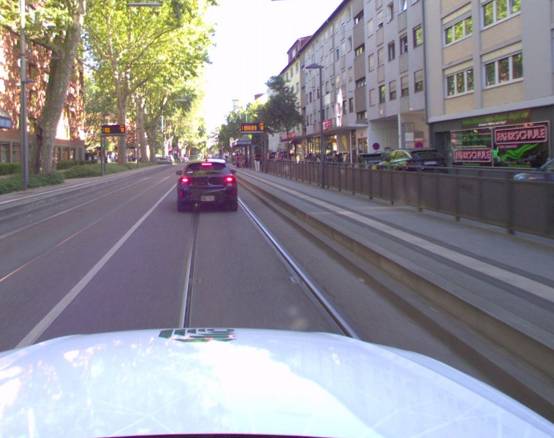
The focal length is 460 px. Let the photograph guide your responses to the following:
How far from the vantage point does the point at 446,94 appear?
27041 mm

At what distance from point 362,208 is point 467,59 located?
17.6m

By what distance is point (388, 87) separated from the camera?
3470cm

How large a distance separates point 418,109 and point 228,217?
22.8 meters

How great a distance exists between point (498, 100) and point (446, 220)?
16.4 m

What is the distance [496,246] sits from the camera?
21.8 ft

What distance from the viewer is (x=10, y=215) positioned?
1055 cm

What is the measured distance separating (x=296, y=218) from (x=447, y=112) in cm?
1986

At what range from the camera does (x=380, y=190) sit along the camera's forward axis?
12600mm

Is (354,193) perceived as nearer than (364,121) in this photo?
Yes

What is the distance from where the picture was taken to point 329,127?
4568cm

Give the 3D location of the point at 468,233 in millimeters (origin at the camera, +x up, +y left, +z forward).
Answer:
(-154, -2697, 7501)

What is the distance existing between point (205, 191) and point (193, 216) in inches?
28.5

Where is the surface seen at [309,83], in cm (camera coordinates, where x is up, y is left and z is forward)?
(1701, -379, 5862)

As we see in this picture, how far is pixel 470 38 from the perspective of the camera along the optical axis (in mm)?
24273

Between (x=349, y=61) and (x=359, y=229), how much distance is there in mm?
38513

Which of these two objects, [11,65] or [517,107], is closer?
[517,107]

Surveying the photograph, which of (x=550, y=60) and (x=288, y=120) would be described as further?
(x=288, y=120)

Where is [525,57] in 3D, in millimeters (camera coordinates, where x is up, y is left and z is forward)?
(6673, -9961, 20550)

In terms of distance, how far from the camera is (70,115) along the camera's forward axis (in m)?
61.2

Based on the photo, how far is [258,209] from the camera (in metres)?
13.0

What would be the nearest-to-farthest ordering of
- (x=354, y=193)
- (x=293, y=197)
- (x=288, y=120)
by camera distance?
(x=293, y=197) → (x=354, y=193) → (x=288, y=120)

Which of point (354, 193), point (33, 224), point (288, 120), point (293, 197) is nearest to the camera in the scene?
point (33, 224)
